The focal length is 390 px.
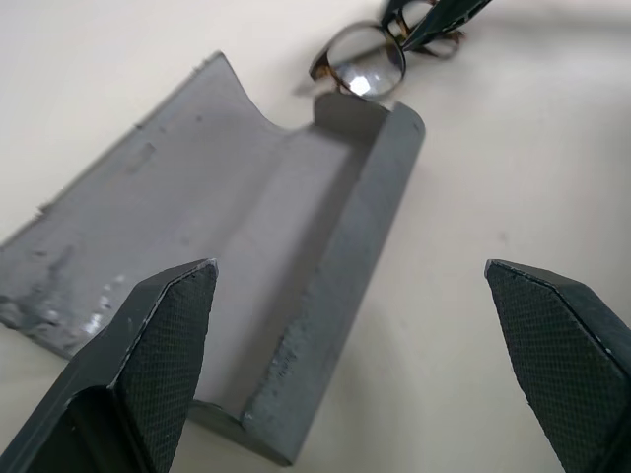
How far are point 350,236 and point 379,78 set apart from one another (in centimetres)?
13.6

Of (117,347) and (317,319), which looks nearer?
(117,347)

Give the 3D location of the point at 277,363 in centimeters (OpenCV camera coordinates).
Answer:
(-1.0, 3.3, 10.2)

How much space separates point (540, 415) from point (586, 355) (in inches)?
0.84

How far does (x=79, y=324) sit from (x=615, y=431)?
15.4cm

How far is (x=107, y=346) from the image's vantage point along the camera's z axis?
0.204 ft

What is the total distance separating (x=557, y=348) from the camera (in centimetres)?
7.2

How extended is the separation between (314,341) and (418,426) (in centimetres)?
4.0

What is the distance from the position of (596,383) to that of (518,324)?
1.01 inches

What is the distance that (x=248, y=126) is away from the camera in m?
0.210

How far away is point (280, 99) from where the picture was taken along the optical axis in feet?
0.742

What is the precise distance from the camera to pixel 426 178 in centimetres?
18.0

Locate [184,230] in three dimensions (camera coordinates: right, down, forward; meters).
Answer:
(-0.058, -0.003, 0.173)

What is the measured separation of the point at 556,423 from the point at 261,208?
0.138m

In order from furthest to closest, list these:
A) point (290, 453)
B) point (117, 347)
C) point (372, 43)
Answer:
point (372, 43) > point (290, 453) > point (117, 347)

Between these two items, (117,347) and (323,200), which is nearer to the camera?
(117,347)

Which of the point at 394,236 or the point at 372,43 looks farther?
the point at 372,43

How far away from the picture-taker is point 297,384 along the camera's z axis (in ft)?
0.350

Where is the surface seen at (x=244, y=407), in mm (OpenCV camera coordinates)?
(-17, 41, 94)

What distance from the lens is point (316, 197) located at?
0.180m

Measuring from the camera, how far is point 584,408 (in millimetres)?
65

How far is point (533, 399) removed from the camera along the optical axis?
8.0cm

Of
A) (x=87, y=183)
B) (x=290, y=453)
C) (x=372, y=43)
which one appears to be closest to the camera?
(x=290, y=453)
